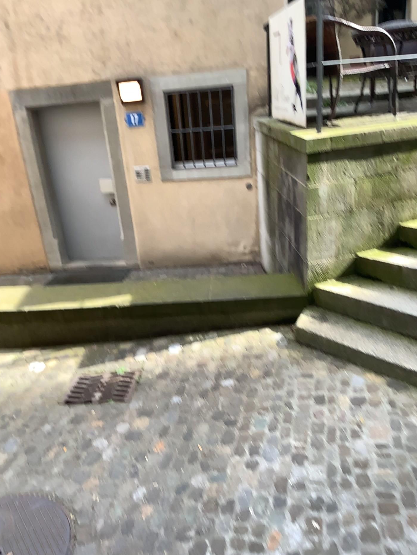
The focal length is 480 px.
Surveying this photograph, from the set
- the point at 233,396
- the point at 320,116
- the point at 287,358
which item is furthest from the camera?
the point at 320,116

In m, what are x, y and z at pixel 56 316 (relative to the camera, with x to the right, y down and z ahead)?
(-1.27, 0.32, 3.98)

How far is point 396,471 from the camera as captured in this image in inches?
92.1

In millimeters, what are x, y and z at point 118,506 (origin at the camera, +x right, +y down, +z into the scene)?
(-446, 1140, 2368)

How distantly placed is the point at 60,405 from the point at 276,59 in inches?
122

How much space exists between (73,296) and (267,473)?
7.35 feet

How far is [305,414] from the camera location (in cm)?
282

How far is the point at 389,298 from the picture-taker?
3.39 metres

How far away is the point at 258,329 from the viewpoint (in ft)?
12.4

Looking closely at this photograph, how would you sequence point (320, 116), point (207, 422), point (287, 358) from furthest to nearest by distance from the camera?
point (320, 116) → point (287, 358) → point (207, 422)

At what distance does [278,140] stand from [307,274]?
1.08m

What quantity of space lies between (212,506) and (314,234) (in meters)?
2.10

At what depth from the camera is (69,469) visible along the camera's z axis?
2.65m

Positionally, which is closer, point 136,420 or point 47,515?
point 47,515

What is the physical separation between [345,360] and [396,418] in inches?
24.7

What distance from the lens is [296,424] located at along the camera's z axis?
274cm

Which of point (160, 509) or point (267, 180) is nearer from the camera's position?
point (160, 509)

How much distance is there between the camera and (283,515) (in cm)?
220

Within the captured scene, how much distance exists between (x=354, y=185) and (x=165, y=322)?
183 cm

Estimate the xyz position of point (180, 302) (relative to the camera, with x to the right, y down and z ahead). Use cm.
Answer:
(-23, 21, 388)

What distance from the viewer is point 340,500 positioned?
7.32 ft

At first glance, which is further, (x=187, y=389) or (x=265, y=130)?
(x=265, y=130)

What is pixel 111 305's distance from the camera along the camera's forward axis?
12.8 feet
